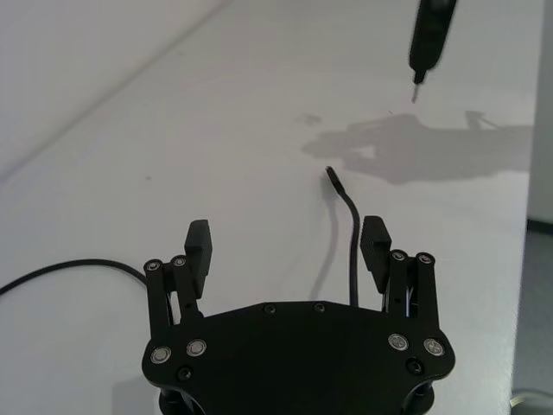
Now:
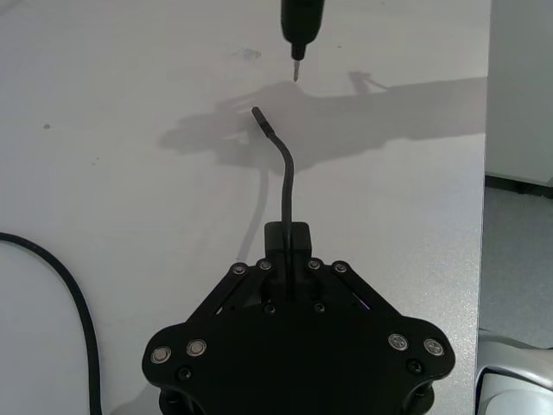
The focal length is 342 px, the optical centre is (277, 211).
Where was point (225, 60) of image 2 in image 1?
[303, 126]
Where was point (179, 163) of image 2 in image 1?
[263, 213]
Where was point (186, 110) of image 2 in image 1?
[270, 168]
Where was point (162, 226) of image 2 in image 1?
[249, 265]
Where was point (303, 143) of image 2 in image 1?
[369, 199]
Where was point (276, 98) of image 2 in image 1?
[347, 160]
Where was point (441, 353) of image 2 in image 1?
on the gripper
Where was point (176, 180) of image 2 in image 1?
[261, 227]
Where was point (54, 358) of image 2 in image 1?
hidden
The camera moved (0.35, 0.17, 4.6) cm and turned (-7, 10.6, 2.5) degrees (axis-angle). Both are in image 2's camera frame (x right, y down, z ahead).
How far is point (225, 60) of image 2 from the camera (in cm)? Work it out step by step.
Match in image 1: (303, 126)
Lens distortion: small
Corrected for the turn = (303, 126) rotated by (7, -10.6, -2.5) degrees = (234, 80)
Parallax in y = 80 - 60 = 20 px
Pixels from centre = 80 - 211 = -131 px
Depth = (focal length * move down - pixels from centre * move ahead) / parallax = (342 * 0.17 - (-131) * 4.6) / 20 = (58.14 - (-602.6)) / 20 = 660.74 / 20 = 33.0 cm
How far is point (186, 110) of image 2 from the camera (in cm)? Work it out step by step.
Match in image 1: (270, 168)
Lens distortion: small
Corrected for the turn = (270, 168) rotated by (7, -10.6, -2.5) degrees = (202, 125)
Parallax in x = 202 - 186 = 16 px
Pixels from centre = 202 - 277 = -75 px
Depth = (focal length * move right - pixels from centre * move ahead) / parallax = (342 * 0.35 - (-75) * 4.6) / 16 = (119.7 - (-345)) / 16 = 464.7 / 16 = 29.0 cm
